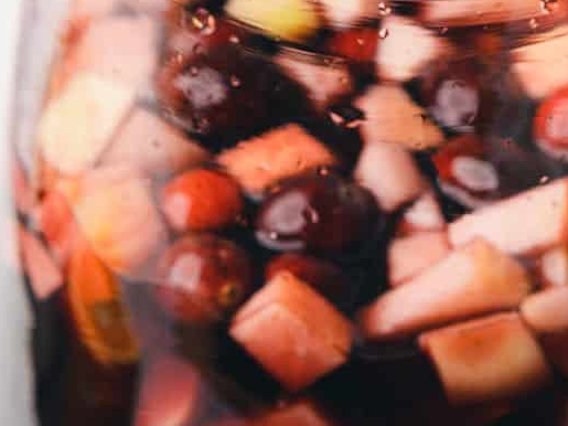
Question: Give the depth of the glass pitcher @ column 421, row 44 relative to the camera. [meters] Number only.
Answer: 0.528

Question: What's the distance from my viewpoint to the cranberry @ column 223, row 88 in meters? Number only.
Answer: 0.539

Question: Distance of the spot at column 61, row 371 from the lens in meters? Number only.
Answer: 0.579

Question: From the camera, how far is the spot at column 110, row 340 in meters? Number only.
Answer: 0.562

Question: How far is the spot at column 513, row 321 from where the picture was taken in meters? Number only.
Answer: 0.534

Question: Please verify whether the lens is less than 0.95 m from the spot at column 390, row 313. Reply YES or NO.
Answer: YES.

